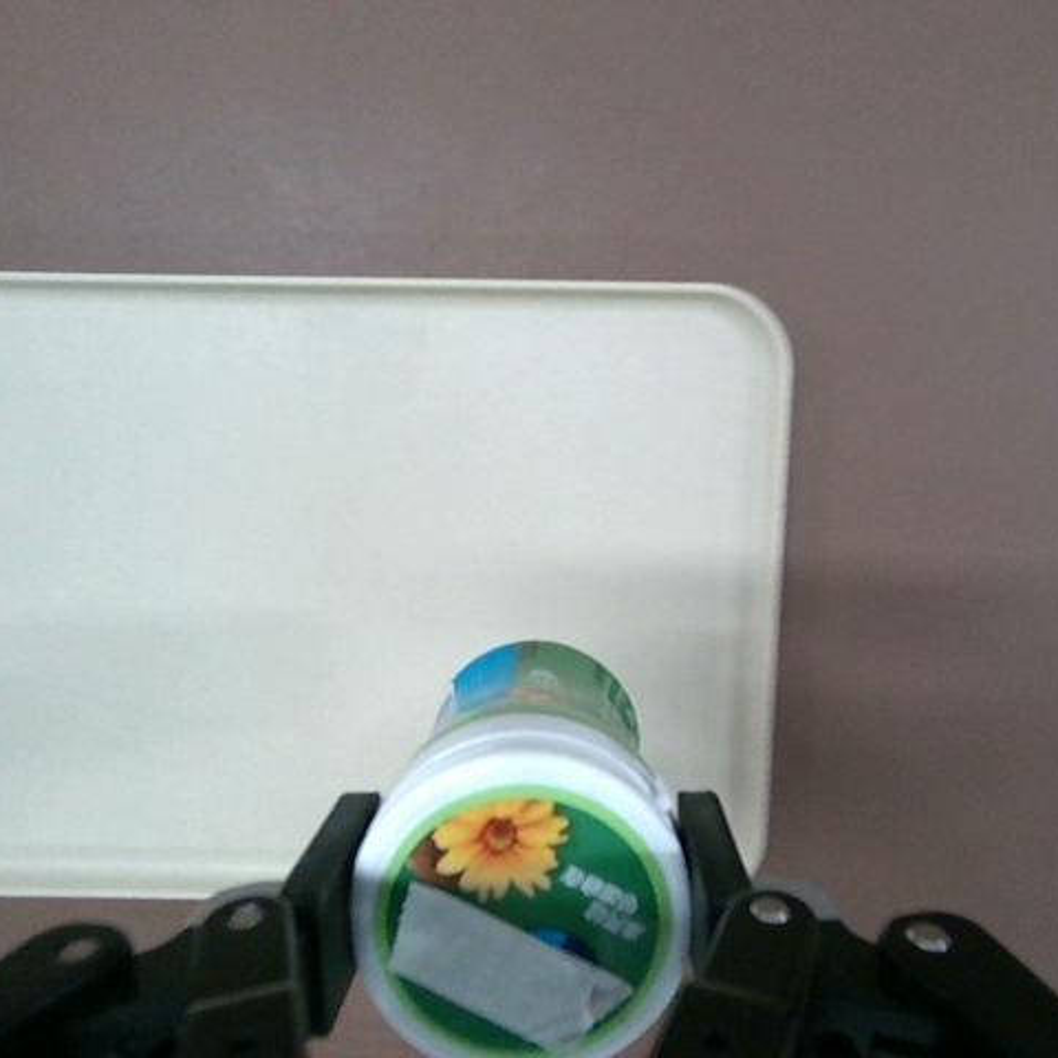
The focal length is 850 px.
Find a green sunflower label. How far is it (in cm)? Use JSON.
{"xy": [523, 902], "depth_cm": 12.9}
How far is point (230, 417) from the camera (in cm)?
35.1
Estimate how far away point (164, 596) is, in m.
0.363
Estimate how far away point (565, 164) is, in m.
0.335
